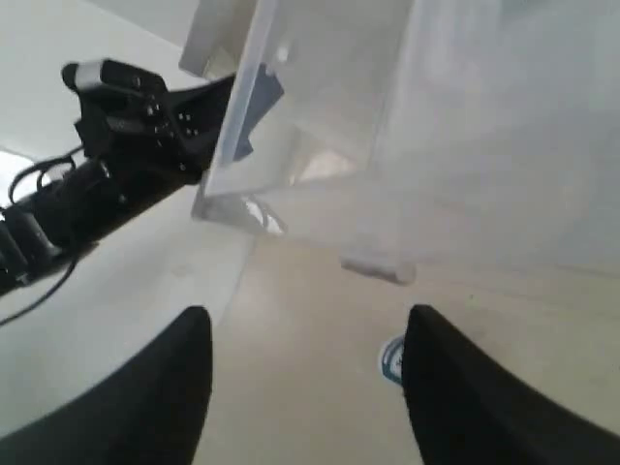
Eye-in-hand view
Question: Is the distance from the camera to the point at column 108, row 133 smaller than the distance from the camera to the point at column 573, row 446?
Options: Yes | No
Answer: No

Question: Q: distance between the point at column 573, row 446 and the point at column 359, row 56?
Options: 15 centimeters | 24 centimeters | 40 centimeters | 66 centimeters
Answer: 24 centimeters

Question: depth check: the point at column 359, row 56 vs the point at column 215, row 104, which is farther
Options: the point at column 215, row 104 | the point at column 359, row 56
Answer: the point at column 215, row 104

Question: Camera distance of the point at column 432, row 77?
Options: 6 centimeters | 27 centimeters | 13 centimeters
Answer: 27 centimeters

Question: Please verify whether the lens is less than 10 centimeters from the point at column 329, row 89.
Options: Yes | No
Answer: No

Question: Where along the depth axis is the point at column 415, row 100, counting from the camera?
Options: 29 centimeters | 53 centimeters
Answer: 29 centimeters

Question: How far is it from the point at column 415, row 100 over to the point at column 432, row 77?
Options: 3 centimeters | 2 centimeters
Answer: 2 centimeters

